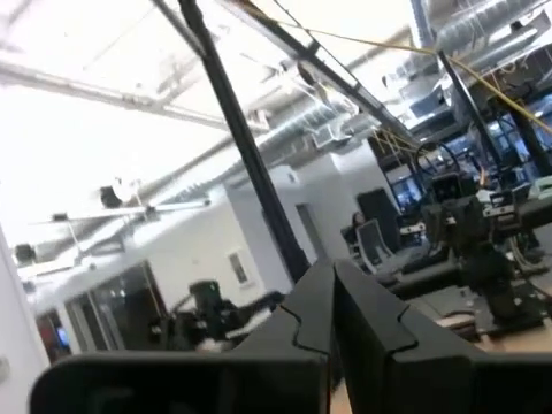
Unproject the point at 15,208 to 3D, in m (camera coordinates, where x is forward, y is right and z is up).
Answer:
(3.688, -2.453, -0.017)

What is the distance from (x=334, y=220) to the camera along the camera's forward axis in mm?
5209

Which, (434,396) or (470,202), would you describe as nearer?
(434,396)

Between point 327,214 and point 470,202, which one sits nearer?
point 470,202

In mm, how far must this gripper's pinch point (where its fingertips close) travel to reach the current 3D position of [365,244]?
4301

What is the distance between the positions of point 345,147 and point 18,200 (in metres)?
3.886

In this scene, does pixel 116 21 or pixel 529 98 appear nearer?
pixel 116 21

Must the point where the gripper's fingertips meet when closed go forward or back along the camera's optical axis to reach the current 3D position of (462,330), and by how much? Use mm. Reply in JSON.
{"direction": "forward", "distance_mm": 600}

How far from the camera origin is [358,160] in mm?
5253

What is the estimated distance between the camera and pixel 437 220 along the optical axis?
55.0cm

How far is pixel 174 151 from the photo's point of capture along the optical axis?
14.952ft

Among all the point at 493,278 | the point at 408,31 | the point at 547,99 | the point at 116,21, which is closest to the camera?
the point at 493,278

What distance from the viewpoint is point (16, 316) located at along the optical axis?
2323mm

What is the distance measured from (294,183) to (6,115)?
3.353 metres

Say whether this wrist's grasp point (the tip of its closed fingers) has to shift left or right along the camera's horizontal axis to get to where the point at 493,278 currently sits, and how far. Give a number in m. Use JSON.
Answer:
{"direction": "right", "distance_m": 0.389}

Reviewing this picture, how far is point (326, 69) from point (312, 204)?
8.509 feet

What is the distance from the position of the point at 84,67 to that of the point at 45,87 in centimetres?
34.7

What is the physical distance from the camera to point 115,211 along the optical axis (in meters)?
4.576

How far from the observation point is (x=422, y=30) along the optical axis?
3859 mm

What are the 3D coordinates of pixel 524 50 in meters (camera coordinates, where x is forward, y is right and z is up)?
(4.370, 3.058, 1.929)

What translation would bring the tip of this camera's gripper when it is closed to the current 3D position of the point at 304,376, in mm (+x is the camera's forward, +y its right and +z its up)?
(-72, -15, 3)

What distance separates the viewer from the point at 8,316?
2.278 meters

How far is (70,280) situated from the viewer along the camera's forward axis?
5.001 metres

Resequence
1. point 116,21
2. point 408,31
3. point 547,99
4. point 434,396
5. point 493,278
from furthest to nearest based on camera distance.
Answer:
point 547,99, point 408,31, point 116,21, point 493,278, point 434,396

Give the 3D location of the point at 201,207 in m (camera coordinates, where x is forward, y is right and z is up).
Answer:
(5.274, -1.014, -0.009)

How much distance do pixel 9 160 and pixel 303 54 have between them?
268.9cm

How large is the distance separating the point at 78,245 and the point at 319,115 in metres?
3.595
